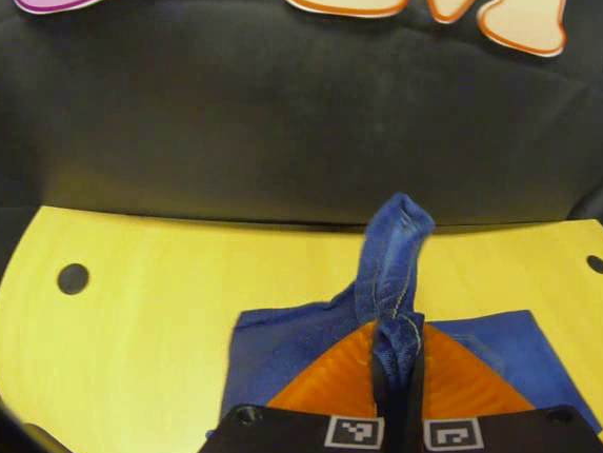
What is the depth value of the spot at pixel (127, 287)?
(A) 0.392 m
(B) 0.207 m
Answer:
A
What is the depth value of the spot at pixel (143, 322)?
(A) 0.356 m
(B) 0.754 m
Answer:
A
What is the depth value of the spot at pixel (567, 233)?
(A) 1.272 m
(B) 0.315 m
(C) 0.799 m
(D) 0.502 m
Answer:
D
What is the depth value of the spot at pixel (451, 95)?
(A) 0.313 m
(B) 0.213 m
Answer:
A
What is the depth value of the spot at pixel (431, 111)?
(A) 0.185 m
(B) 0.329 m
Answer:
B
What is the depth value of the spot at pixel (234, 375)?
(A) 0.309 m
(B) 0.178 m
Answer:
A
